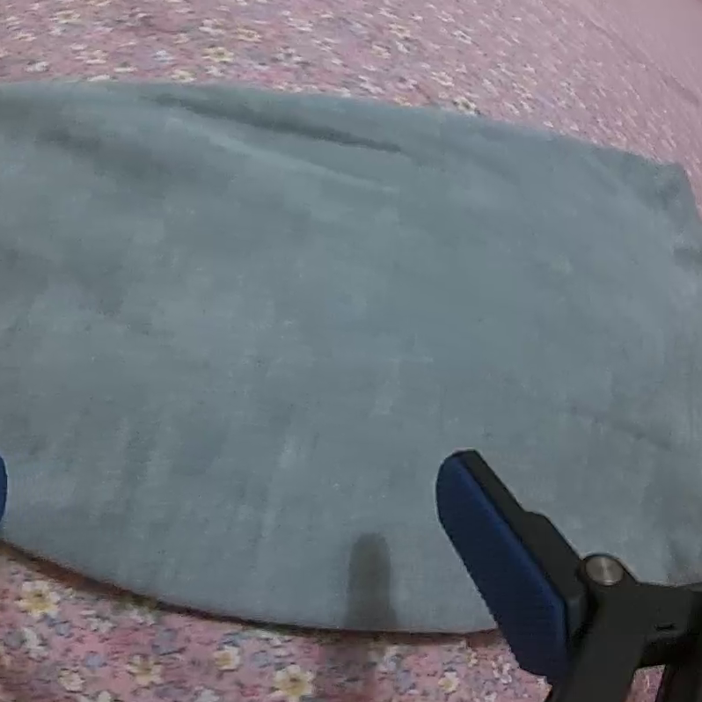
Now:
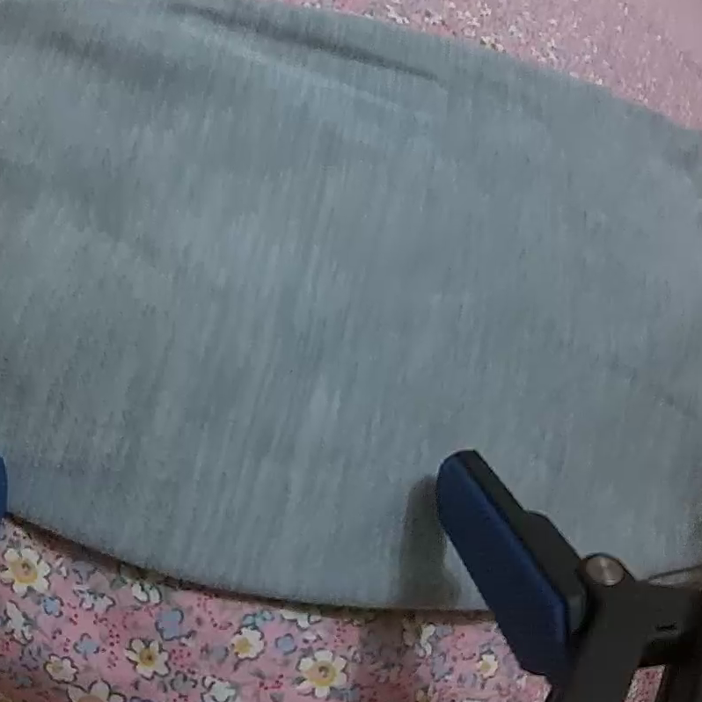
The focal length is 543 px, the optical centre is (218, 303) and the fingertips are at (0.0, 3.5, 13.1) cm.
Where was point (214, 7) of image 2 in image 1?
[196, 98]
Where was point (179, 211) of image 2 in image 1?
[168, 294]
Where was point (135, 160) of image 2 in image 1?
[129, 248]
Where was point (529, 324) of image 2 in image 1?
[487, 377]
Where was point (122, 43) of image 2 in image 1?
[115, 137]
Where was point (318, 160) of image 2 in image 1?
[290, 239]
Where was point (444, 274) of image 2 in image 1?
[406, 337]
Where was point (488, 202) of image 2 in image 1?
[449, 264]
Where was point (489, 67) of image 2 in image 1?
[454, 133]
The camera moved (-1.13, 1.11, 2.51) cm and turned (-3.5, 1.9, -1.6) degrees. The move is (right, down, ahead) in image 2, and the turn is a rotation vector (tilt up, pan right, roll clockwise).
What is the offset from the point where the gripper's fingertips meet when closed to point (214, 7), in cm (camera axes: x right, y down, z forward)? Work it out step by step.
In image 1: (196, 98)
Lens distortion: too large to triangulate
Depth ≈ 16.5 cm
Right of the camera ≈ -0.1 cm
Down from the camera ≈ -10.0 cm
From the fingertips = (right, down, depth) - fingertips = (-0.1, -10.0, 16.5) - (0.0, 3.5, 13.1) = (-0.1, -13.5, 3.4) cm
Would closing now pinch that exact spot? no
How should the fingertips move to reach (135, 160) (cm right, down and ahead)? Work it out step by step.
In image 1: (129, 248)
Lens distortion: too large to triangulate
Depth ≈ 14.1 cm
Right of the camera = (x - centre x) · depth / focal length = (135 - 218) · 14.1 / 543 = -2.2 cm
Down from the camera = (y - centre y) · depth / focal length = (160 - 303) · 14.1 / 543 = -3.7 cm
From the fingertips = (right, down, depth) - fingertips = (-2.2, -3.7, 14.1) - (0.0, 3.5, 13.1) = (-2.2, -7.2, 1.0) cm
Would closing now pinch that exact spot? no
